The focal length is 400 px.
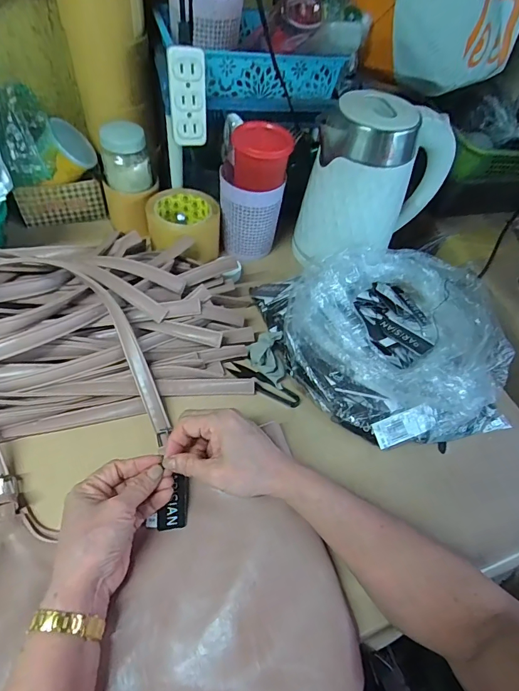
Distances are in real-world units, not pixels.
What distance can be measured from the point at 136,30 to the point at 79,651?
675 mm

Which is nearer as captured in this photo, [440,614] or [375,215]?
[440,614]

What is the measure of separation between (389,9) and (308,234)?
0.933ft

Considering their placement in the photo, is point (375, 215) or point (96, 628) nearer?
point (96, 628)

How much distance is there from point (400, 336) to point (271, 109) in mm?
350

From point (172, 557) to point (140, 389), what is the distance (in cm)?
18.6

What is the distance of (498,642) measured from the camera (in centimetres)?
29.0

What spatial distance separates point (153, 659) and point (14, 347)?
337mm

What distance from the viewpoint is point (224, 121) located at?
21.89 inches

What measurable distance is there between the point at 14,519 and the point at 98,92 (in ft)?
1.785

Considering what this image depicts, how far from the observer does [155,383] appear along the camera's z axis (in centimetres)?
45.6

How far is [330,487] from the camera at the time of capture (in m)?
0.349

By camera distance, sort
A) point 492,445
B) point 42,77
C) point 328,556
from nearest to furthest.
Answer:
point 328,556, point 492,445, point 42,77

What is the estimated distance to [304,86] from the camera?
0.587m

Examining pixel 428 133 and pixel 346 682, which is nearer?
pixel 346 682

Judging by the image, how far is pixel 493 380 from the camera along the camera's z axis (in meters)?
0.455

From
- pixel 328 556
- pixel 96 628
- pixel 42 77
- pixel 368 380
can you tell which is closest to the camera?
pixel 96 628

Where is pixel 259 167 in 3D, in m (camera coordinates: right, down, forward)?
(0.000, -0.230, 0.547)

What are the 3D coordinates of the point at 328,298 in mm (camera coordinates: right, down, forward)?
(76, -49, 444)

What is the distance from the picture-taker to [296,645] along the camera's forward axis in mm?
306

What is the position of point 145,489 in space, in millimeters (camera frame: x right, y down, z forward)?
(-103, 131, 348)

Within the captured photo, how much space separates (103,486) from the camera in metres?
0.350

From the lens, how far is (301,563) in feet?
1.122
